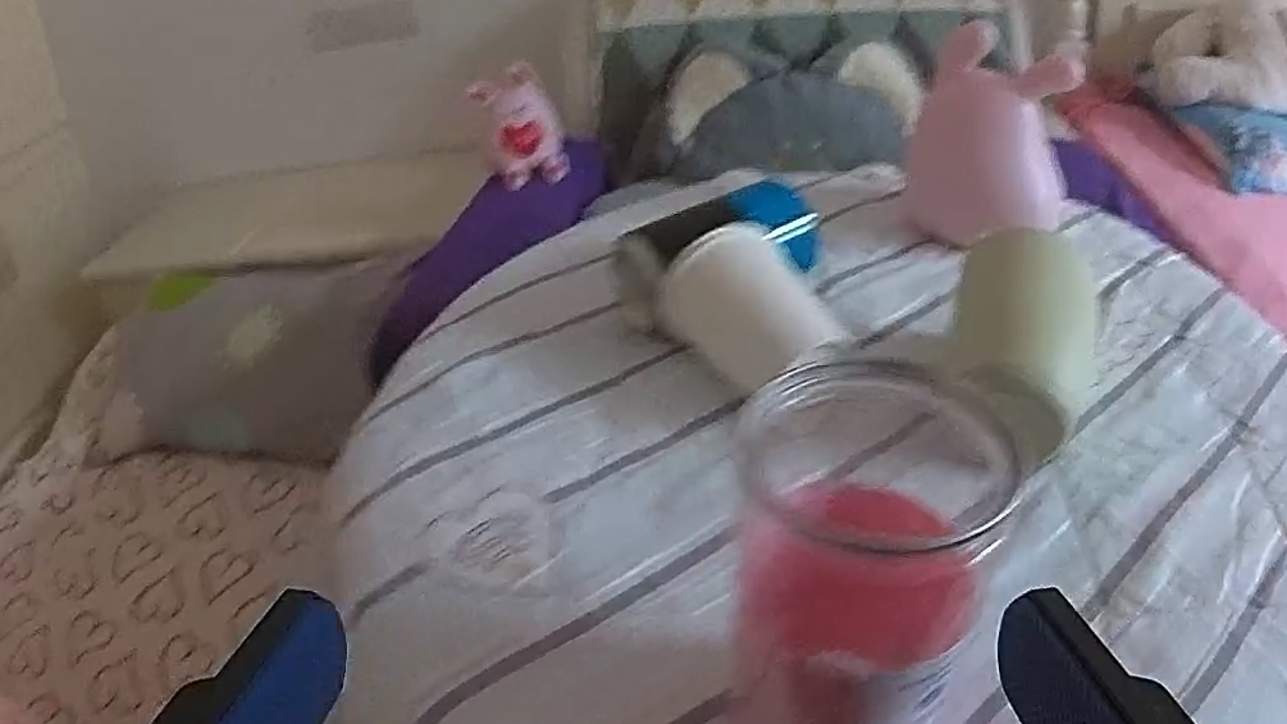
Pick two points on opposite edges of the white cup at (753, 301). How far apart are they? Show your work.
Real size ~ 6.7 cm
Endpoints: (689, 349), (795, 271)
Apparent size = sqrt((795 - 689)**2 + (349 - 271)**2) = 132 px
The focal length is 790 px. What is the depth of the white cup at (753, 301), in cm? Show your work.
Distance = focal length * real size / apparent size = 790 * 6.7 / 132 = 40.1 cm
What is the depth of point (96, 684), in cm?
72.8
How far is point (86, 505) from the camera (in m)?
1.00
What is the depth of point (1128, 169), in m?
0.97
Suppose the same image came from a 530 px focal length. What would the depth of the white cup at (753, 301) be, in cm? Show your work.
Distance = focal length * real size / apparent size = 530 * 6.7 / 132 = 26.9 cm
